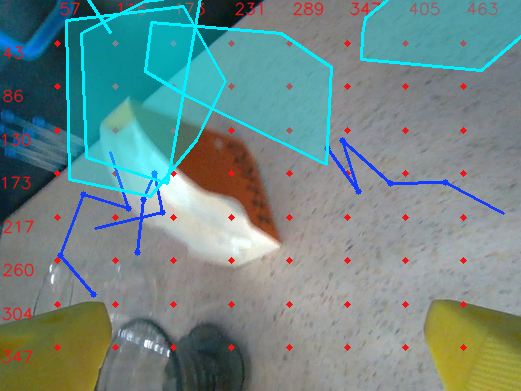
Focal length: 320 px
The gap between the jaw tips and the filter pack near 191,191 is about 15.9 cm.
